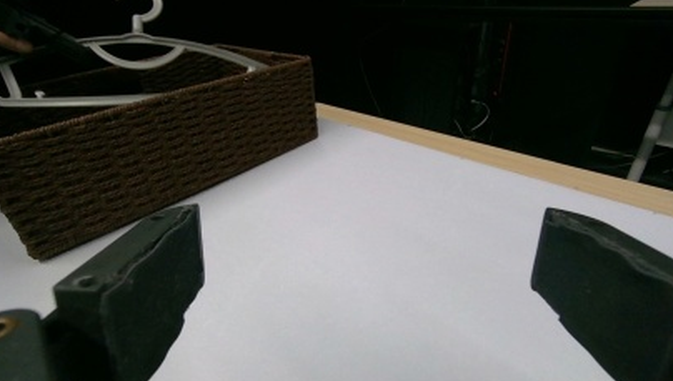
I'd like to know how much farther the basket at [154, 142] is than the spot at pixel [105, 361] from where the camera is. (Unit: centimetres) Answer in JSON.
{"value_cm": 32.4}
